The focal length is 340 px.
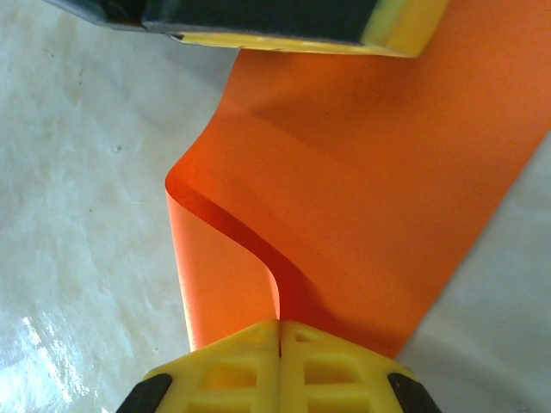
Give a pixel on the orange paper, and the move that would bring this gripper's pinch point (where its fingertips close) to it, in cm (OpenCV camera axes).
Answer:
(370,216), offset (2.7, -3.3, 0.5)

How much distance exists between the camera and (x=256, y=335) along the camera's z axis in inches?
3.21

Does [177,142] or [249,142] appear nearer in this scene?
[249,142]

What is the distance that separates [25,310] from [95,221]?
0.08 meters

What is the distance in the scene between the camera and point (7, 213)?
21.4 cm

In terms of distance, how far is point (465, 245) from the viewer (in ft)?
0.28

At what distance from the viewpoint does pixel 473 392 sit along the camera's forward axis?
8.4cm

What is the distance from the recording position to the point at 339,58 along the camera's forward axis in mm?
106

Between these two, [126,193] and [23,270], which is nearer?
[126,193]

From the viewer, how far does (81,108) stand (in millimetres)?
181

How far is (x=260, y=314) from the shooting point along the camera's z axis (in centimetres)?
11.1

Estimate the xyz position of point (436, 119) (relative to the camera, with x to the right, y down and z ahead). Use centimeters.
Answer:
(4.4, -2.5, 9.2)

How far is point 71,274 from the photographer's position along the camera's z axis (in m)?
0.17

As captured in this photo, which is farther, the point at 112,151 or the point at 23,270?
the point at 23,270

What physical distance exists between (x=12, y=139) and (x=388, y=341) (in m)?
0.25

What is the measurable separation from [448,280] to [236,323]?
0.07 metres

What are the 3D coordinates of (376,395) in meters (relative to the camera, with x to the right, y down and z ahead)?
(0.017, 0.032, 0.058)

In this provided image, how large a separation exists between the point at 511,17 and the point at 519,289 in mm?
69
